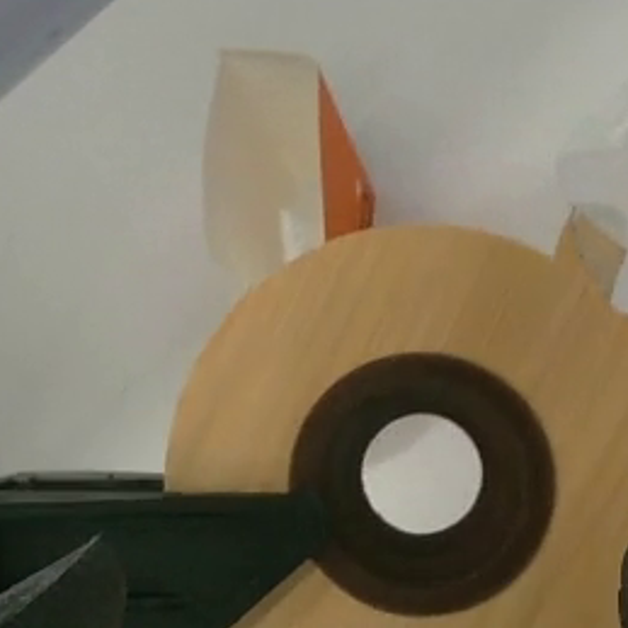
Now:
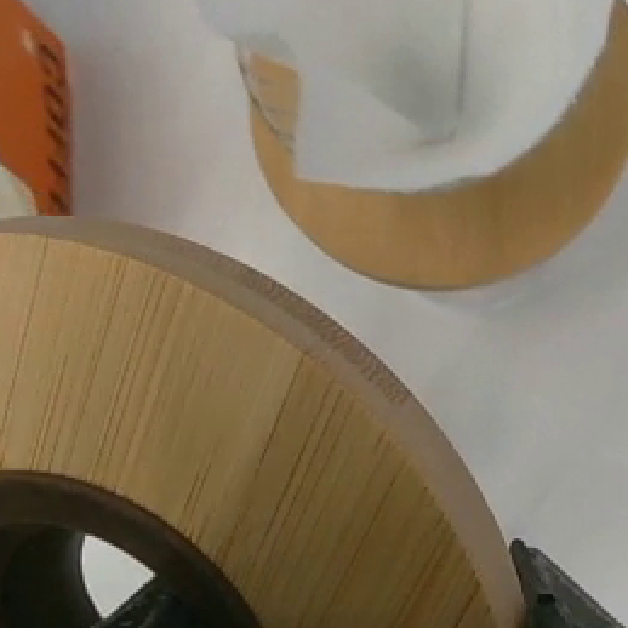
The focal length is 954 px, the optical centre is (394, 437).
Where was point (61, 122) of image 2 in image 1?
hidden
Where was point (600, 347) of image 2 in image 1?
out of view
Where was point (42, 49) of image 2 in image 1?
[364, 197]
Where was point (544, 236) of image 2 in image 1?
out of view
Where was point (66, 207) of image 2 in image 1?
hidden
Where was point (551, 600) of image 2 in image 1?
on the gripper
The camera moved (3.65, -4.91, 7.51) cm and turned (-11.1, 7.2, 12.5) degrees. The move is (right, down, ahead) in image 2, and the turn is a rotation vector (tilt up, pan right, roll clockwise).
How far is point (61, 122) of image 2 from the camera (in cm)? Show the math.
Match in image 1: hidden, so can't triangulate
Depth: about 44.6 cm
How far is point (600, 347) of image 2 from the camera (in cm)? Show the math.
Match in image 1: out of view, so can't triangulate
Depth: about 41.7 cm
